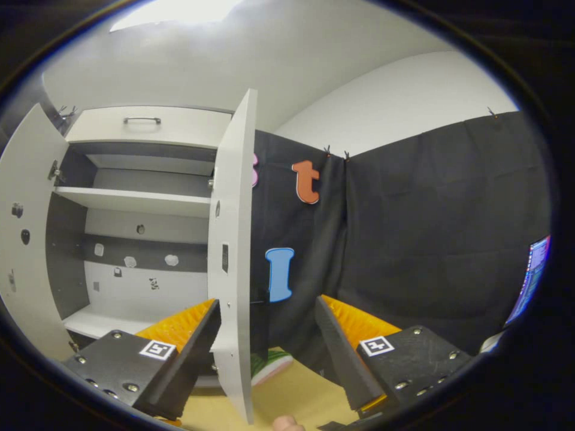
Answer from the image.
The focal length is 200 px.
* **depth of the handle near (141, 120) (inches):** 14.0
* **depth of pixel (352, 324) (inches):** 3.8
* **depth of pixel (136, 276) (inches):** 19.4
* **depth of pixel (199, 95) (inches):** 56.3
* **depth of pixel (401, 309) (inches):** 29.5
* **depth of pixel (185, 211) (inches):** 21.2
